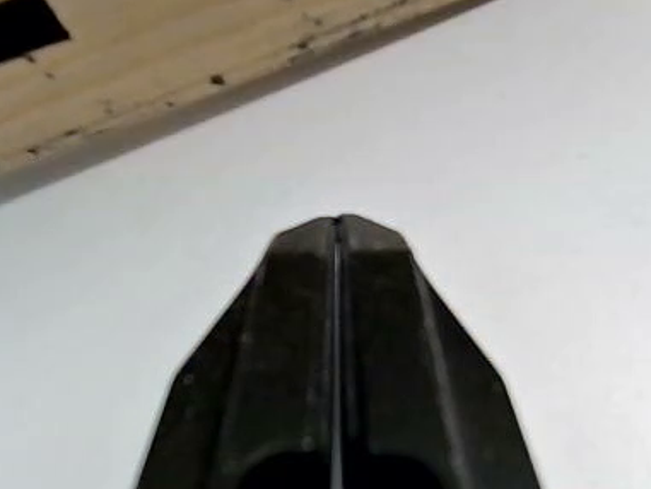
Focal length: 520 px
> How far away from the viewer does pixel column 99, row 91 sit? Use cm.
13.2 cm.
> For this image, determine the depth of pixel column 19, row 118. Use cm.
13.3 cm.
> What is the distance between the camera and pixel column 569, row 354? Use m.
0.089 m.
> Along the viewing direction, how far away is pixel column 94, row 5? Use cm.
11.5 cm.
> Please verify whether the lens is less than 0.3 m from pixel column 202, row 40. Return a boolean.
True
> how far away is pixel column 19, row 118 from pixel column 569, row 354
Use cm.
13.8 cm.
